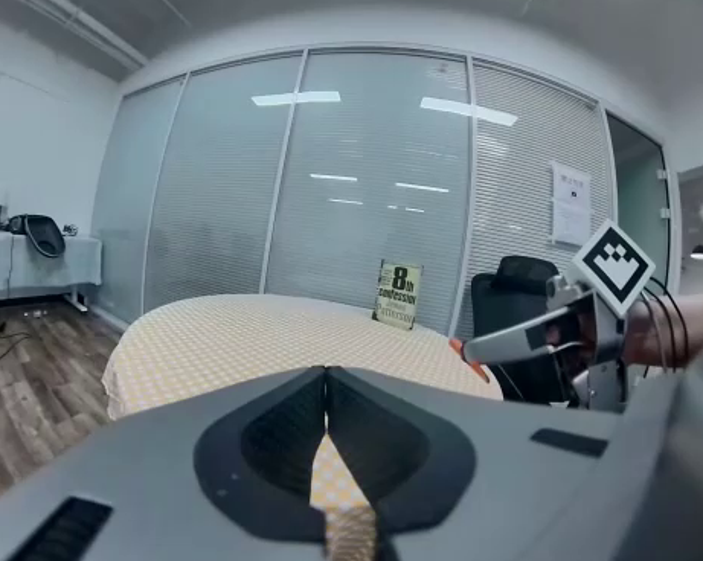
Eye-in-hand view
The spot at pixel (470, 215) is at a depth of 1.2 m.
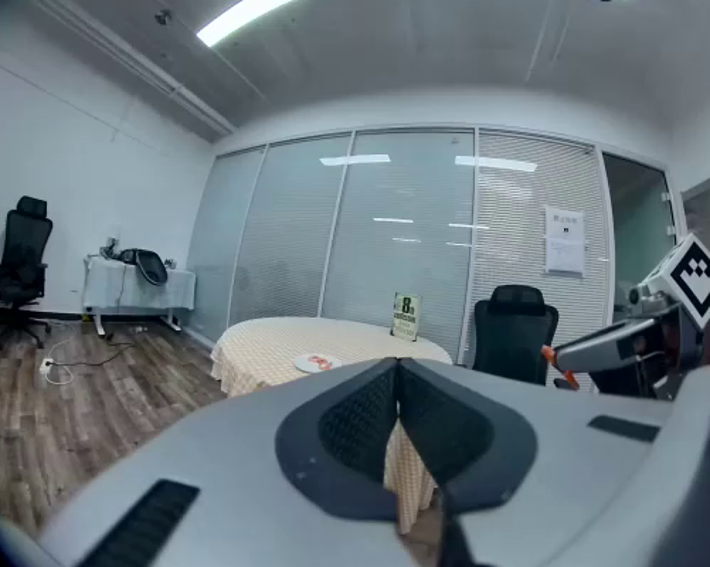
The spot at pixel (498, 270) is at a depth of 1.2 m.
